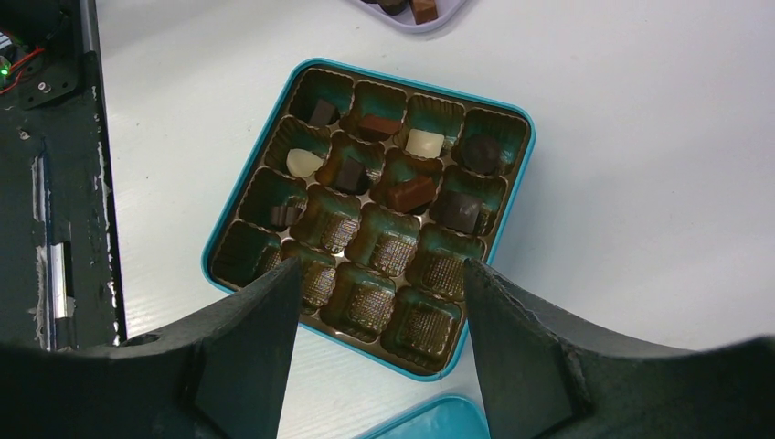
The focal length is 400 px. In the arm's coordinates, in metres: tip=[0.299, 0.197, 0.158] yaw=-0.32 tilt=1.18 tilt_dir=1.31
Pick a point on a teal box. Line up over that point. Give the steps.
Teal box: at (383, 255)
Spot straight below the gripper: (413, 299)
Gap right in the picture ≈ -0.022 m
Gap up in the picture ≈ 0.033 m
Picture right, in the arm's axes = (cos(yaw), sin(yaw)) = (cos(-0.32), sin(-0.32)) = (0.949, -0.315)
Picture up, in the arm's axes = (-sin(yaw), cos(yaw)) = (0.315, 0.949)
Move = gap right * picture right + gap up * picture up = -0.022 * (0.949, -0.315) + 0.033 * (0.315, 0.949) = (-0.010, 0.038) m
Target = tip + move = (0.299, 0.197) + (-0.010, 0.038) = (0.289, 0.235) m
Distance to move = sqrt((-0.010)^2 + 0.038^2) = 0.039 m
Already lined up (within 0.02 m)? 0.039 >= 0.02, so no
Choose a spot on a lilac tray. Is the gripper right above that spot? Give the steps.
Lilac tray: at (402, 22)
Spot straight below the gripper: (413, 299)
Gap right in the picture ≈ -0.005 m
Gap up in the picture ≈ 0.247 m
Picture right, in the arm's axes = (cos(yaw), sin(yaw)) = (cos(-0.32), sin(-0.32)) = (0.949, -0.315)
Picture up, in the arm's axes = (-sin(yaw), cos(yaw)) = (0.315, 0.949)
Move = gap right * picture right + gap up * picture up = -0.005 * (0.949, -0.315) + 0.247 * (0.315, 0.949) = (0.073, 0.236) m
Target = tip + move = (0.299, 0.197) + (0.073, 0.236) = (0.372, 0.433) m
Distance to move = sqrt(0.073^2 + 0.236^2) = 0.247 m
Lined up (within 0.02 m)? 0.247 >= 0.02, so no
